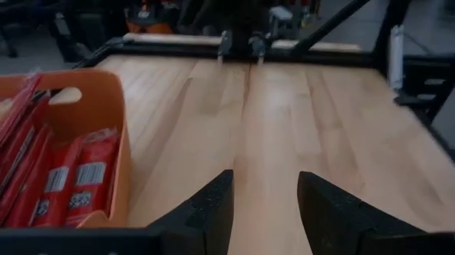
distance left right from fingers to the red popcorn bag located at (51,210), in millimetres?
192 mm to the left
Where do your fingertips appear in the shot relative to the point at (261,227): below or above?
above
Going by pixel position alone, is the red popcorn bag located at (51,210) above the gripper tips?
no
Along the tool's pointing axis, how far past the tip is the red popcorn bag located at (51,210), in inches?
3.7 in
